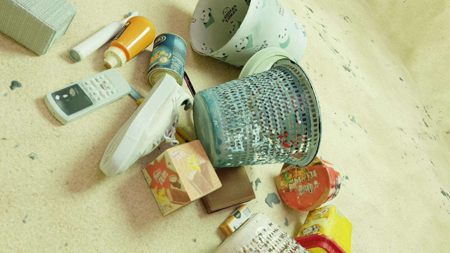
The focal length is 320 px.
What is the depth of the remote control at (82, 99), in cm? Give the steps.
Edges: (50, 112), (123, 77)
Actual span across the line of sight ≈ 14.4 cm
Span in the image = √((123 - 50)² + (112 - 77)²) = 81 px
Depth = focal length · actual span / span in the image = 320 · 14.4 / 81 = 56.9 cm
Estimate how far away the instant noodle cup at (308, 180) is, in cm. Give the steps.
Edges: (275, 183), (341, 183)
Actual span across the line of sight ≈ 16.0 cm
Span in the image = 341 - 275 = 66 px
Depth = focal length · actual span / span in the image = 320 · 16.0 / 66 = 77.6 cm
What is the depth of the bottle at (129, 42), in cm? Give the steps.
Edges: (105, 66), (150, 21)
Actual span across the line of sight ≈ 13.3 cm
Span in the image = √((150 - 105)² + (66 - 21)²) = 64 px
Depth = focal length · actual span / span in the image = 320 · 13.3 / 64 = 66.5 cm
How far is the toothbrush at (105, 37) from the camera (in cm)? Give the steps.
Edges: (70, 58), (138, 12)
Actual span across the line of sight ≈ 17.0 cm
Span in the image = √((138 - 70)² + (58 - 12)²) = 82 px
Depth = focal length · actual span / span in the image = 320 · 17.0 / 82 = 66.3 cm
